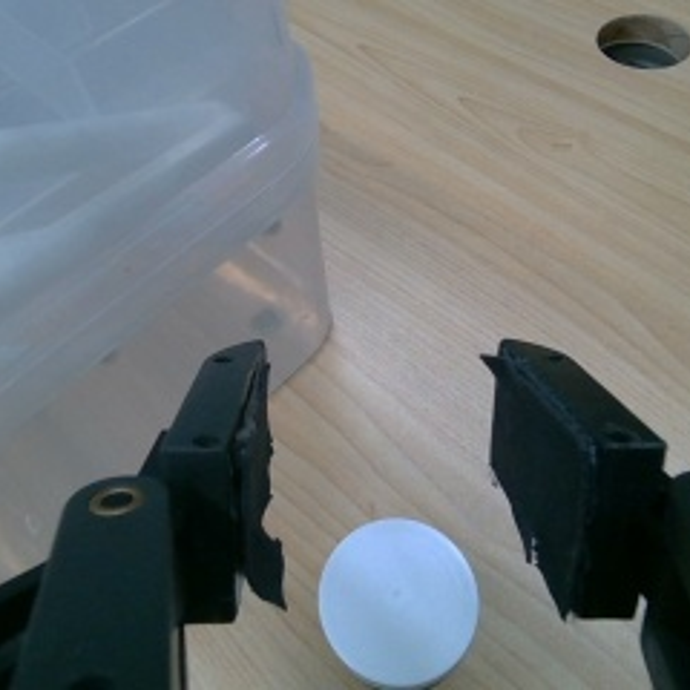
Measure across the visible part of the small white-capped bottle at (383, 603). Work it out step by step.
Physical size ≈ 3.9 cm
Endpoints: (320, 603), (478, 603)
Size in pixels = 478 − 320 = 158 px
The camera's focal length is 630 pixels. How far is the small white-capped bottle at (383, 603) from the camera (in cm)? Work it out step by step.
Distance from the camera = focal length × physical size / size in pixels = 630 × 3.9 / 158 = 15.6 cm
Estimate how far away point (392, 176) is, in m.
0.307
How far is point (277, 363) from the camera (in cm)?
24.1
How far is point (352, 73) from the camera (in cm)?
35.4
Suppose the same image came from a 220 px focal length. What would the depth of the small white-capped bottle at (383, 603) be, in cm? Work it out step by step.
Distance from the camera = focal length × physical size / size in pixels = 220 × 3.9 / 158 = 5.4 cm
